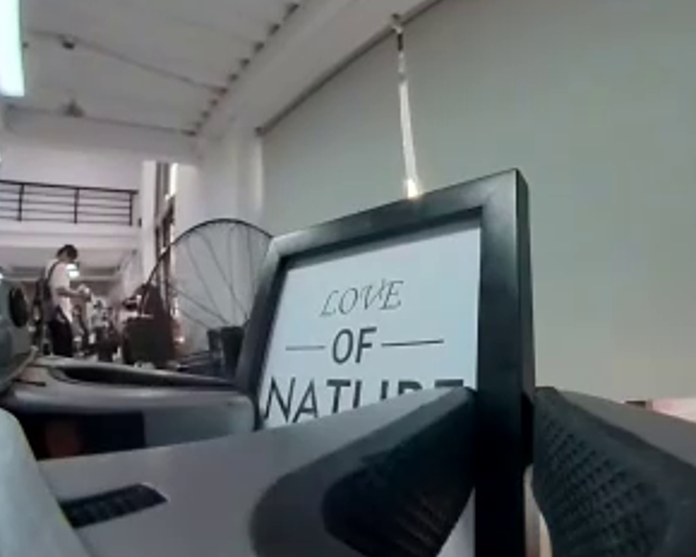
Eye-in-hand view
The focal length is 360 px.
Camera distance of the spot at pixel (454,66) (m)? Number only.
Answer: 1.74
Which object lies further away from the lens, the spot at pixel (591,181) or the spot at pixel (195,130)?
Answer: spot at pixel (195,130)
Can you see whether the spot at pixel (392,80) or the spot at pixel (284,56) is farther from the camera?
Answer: spot at pixel (284,56)
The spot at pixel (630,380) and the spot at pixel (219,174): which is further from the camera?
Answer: spot at pixel (219,174)
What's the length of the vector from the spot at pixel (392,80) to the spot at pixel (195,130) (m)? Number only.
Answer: 3.16
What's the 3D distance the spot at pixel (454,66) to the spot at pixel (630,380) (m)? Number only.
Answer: 1.83
